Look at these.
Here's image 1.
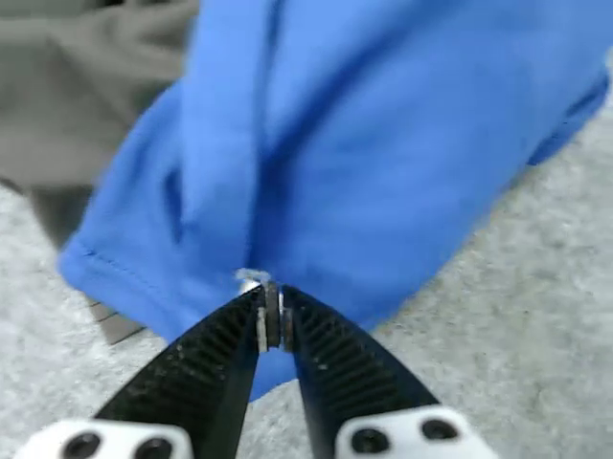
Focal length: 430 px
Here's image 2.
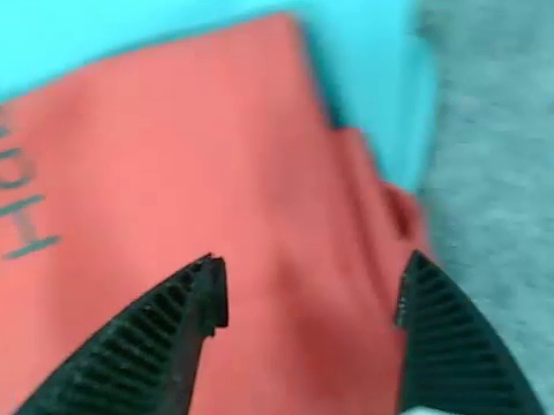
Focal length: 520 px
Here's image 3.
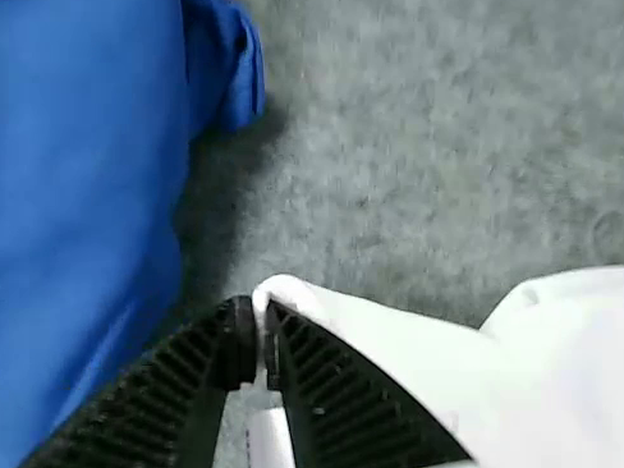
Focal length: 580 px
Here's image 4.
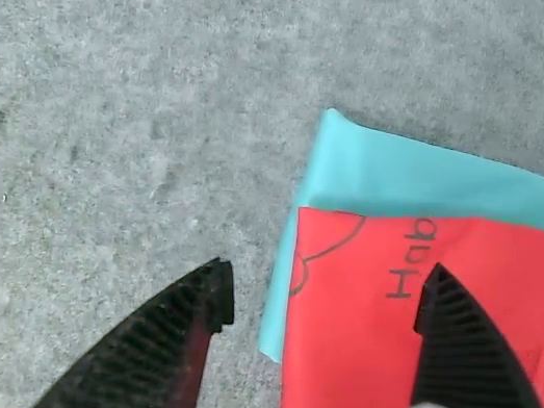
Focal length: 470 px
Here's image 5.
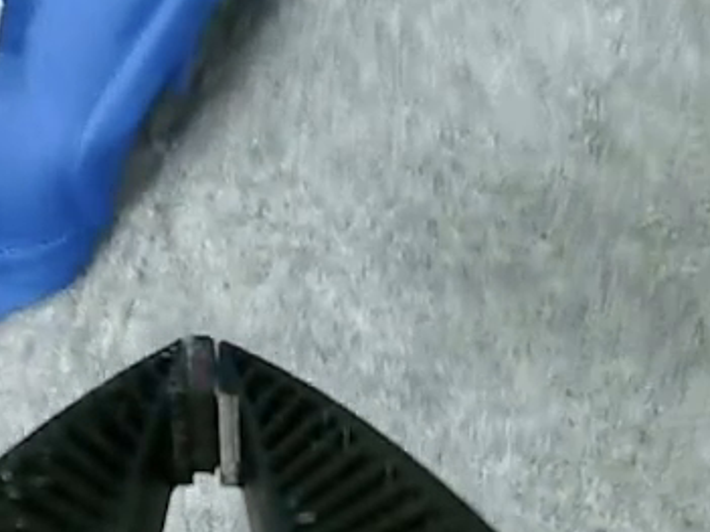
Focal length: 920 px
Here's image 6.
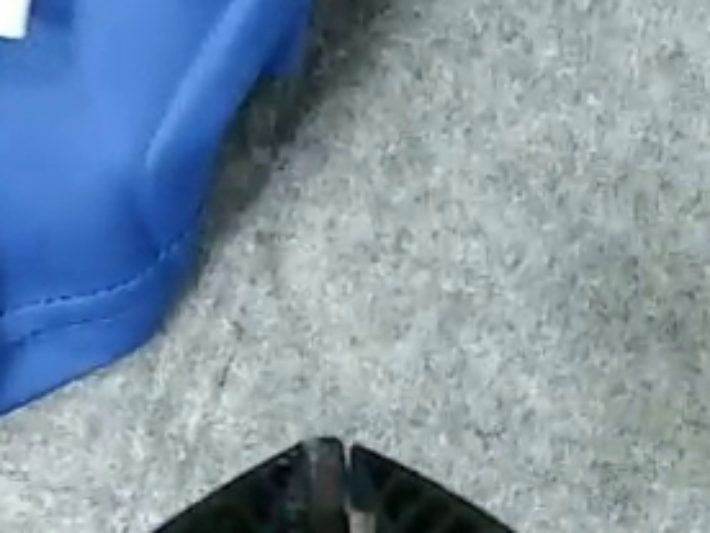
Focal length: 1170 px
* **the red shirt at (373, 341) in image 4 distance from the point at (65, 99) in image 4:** 8.1 in
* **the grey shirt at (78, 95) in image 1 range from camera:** 6.5 in
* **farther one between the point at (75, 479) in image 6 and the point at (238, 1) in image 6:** the point at (75, 479) in image 6
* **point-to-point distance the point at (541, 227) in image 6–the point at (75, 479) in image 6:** 3.5 in
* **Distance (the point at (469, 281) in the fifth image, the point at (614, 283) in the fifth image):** 1.2 in
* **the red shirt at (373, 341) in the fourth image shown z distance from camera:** 9.8 in
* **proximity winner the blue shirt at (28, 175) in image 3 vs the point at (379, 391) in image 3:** the point at (379, 391) in image 3
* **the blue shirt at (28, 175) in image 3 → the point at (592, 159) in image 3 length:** 6.3 in
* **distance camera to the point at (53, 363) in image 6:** 7.6 in
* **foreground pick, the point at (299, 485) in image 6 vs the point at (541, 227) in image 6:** the point at (299, 485) in image 6
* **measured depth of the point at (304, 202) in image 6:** 7.5 in
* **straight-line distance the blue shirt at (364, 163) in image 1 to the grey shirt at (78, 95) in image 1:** 4.5 in
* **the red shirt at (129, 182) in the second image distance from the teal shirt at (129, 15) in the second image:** 2.0 in
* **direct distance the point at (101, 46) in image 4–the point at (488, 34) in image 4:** 8.2 in
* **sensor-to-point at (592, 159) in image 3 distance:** 7.2 in
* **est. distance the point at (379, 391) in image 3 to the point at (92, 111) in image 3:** 3.6 in
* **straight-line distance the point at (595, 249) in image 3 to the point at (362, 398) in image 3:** 4.3 in
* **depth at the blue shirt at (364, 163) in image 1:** 4.8 in
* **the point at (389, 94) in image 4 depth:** 10.3 in
